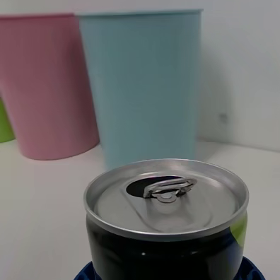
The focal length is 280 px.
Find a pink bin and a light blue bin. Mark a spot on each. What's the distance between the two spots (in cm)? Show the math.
Pink bin: pixel (46, 80), depth ≈ 41.5 cm
Light blue bin: pixel (141, 87), depth ≈ 33.2 cm
Gap in the image plane ≈ 15.5 cm
Depth gap = 41.5 - 33.2 = 8.3 cm
Straight-line distance = √(gap in the image plane² + depth gap²) = √(15.5² + 8.3²) = 17.6 cm
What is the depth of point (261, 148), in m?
0.49
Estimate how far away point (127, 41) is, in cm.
30.5
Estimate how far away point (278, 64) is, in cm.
42.3
